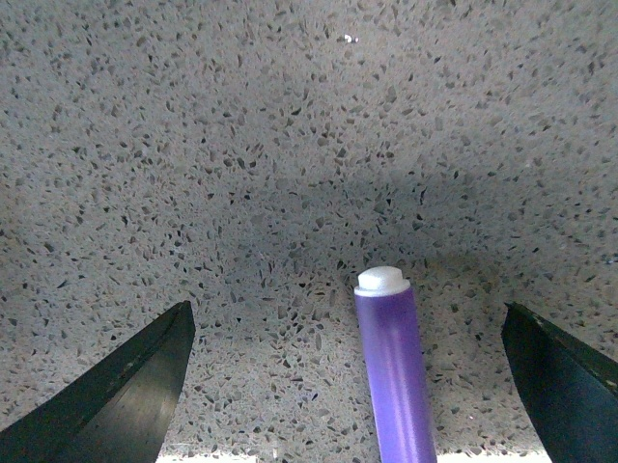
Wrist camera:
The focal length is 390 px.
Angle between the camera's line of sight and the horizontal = 84°
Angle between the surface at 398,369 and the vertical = 84°
